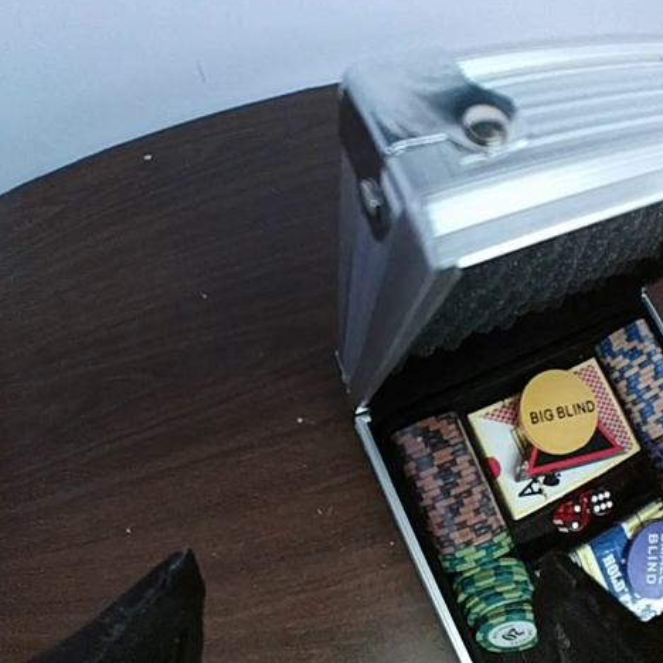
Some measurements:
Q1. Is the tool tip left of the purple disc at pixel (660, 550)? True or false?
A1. true

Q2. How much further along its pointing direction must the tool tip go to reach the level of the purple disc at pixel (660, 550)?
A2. About 8.9 cm, forward only.

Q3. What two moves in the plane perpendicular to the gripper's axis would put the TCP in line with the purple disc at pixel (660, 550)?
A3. Shift 16.9 cm to the right and 11.6 cm down.

